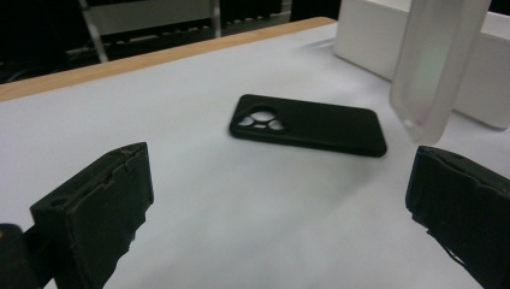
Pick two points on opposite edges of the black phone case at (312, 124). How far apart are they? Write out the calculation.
True size ≈ 16.1 cm
Endpoints: (234, 114), (383, 134)
Apparent size = √((383 − 234)² + (134 − 114)²) = 150 px
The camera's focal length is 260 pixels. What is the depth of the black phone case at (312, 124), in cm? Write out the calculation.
Depth = focal length × true size ÷ apparent size = 260 × 16.1 ÷ 150 = 27.9 cm
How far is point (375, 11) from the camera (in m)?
0.355
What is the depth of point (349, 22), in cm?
39.4
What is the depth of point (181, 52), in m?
0.482
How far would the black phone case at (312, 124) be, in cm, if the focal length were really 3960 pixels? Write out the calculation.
Depth = focal length × true size ÷ apparent size = 3960 × 16.1 ÷ 150 = 425.0 cm
